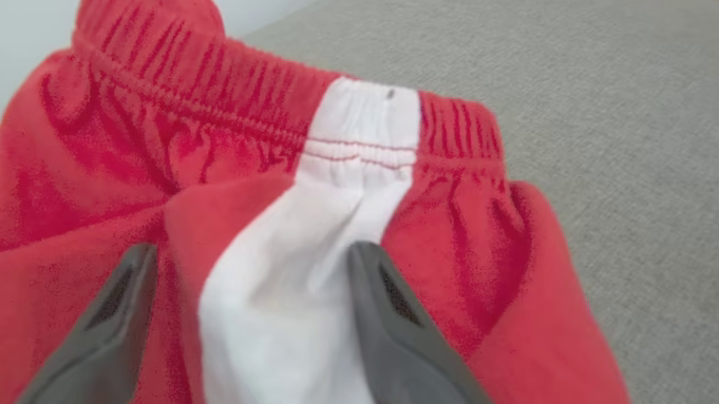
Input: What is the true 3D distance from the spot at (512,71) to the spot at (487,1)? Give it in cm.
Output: 13.8 cm.
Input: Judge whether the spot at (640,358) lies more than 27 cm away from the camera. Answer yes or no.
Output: No.
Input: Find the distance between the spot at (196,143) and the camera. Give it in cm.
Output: 11.4 cm.
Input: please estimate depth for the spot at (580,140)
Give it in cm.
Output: 30.3 cm.
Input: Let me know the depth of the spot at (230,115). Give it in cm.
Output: 11.4 cm.
